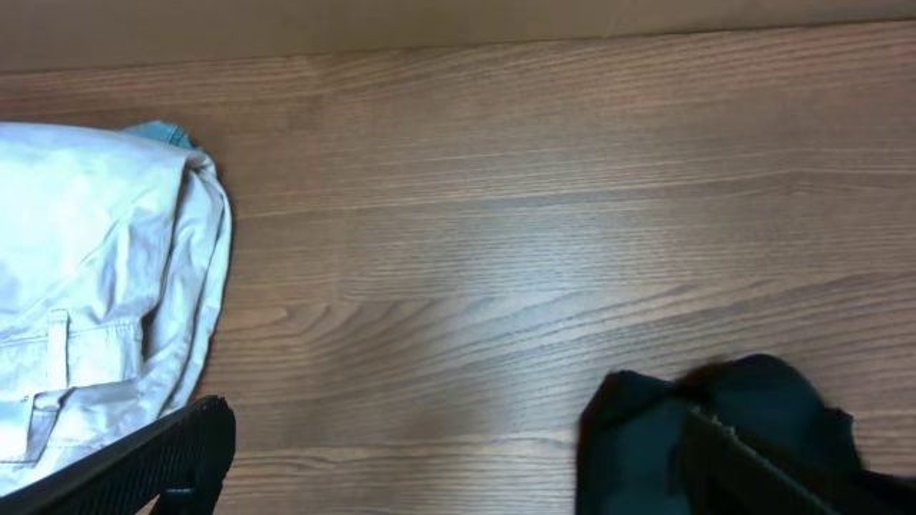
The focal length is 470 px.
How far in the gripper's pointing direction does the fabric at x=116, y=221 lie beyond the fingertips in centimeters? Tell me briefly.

25.6 centimetres forward.

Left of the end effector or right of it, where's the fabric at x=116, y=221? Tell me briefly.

I'm going with left.

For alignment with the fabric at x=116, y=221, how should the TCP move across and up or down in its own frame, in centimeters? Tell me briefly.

You'd move 26.1 centimetres left and 5.7 centimetres down.

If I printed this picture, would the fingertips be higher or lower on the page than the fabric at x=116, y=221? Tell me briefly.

In the picture, the fingertips appear lower than the fabric at x=116, y=221.

